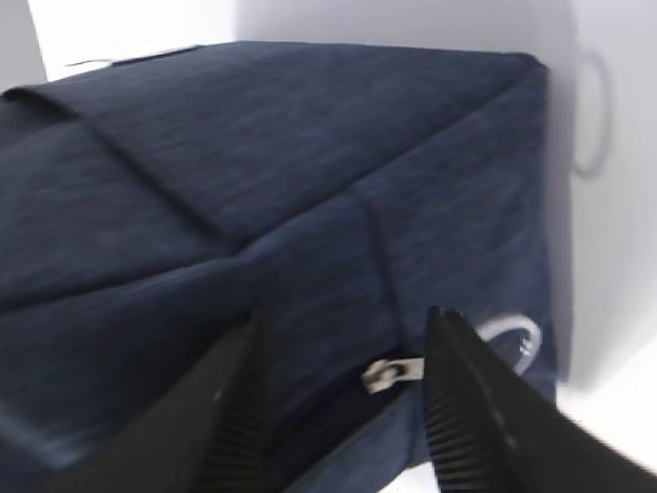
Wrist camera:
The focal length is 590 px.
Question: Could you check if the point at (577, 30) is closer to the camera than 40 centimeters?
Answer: Yes

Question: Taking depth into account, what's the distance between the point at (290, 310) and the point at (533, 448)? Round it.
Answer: Around 7 centimeters

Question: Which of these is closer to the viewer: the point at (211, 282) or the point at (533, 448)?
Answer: The point at (533, 448)

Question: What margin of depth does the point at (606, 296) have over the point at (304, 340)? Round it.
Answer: Around 6 centimeters

